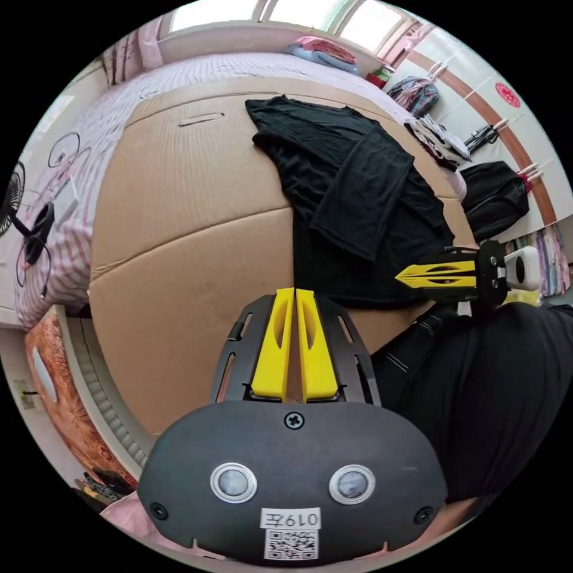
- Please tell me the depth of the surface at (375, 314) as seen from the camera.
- 263 mm
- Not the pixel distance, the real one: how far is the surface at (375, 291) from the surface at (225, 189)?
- 295 mm
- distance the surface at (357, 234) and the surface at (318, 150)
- 209 mm
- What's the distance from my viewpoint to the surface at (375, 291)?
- 262 mm
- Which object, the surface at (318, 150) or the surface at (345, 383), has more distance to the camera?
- The surface at (318, 150)
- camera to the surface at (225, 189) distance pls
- 227 mm
